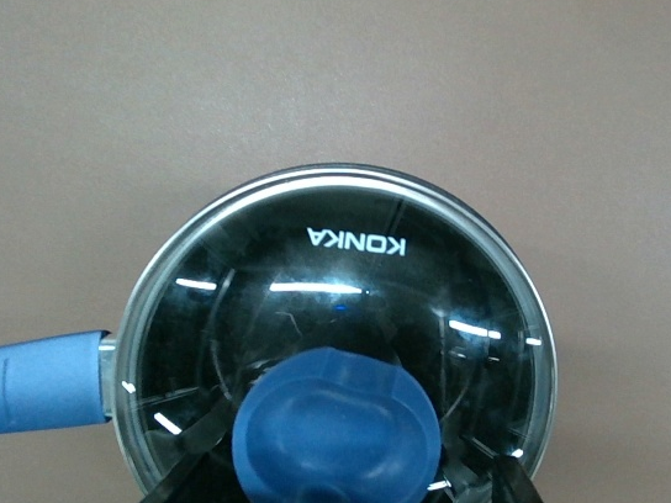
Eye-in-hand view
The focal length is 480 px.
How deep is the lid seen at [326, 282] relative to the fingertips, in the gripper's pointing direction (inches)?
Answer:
0.7 inches
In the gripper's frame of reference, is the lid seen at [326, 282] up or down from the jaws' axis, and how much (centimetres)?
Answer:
6.1 centimetres up
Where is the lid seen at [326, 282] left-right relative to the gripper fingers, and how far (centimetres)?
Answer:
1.1 centimetres to the left
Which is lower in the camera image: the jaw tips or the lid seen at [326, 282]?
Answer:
the jaw tips
